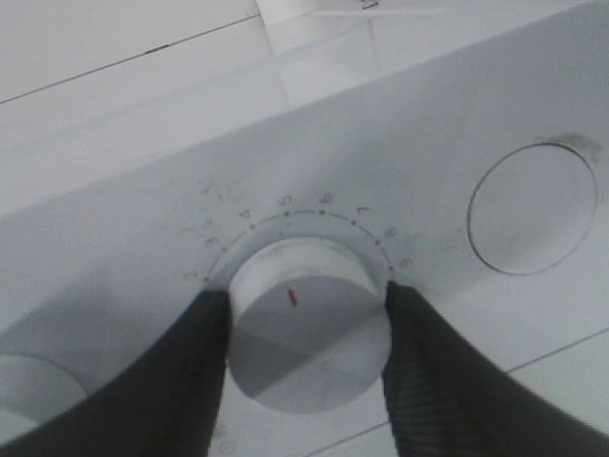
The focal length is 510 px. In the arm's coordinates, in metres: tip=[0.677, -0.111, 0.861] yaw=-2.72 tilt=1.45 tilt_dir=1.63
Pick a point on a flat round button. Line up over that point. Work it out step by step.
Flat round button: pixel (533, 207)
Spot straight below the gripper: (303, 328)
Gap right in the picture ≈ -0.008 m (measured parallel to the ground, though from here the point appears right of the landing spot)
Gap up in the picture ≈ -0.012 m (measured parallel to the ground, though from here the point appears above the landing spot)
Picture right, in the arm's axes = (cos(yaw), sin(yaw)) = (cos(-2.72), sin(-2.72)) = (-0.912, -0.409)
Picture up, in the arm's axes = (-sin(yaw), cos(yaw)) = (0.409, -0.912)
Move = gap right * picture right + gap up * picture up = -0.008 * (-0.912, -0.409) + (-0.012) * (0.409, -0.912) = (0.002, 0.014) m
Target = tip + move = (0.677, -0.111) + (0.002, 0.014) = (0.679, -0.097) m
Distance to move = sqrt(0.002^2 + 0.014^2) = 0.014 m
Lined up before the move (within 0.02 m)? 0.014 < 0.02, so yes
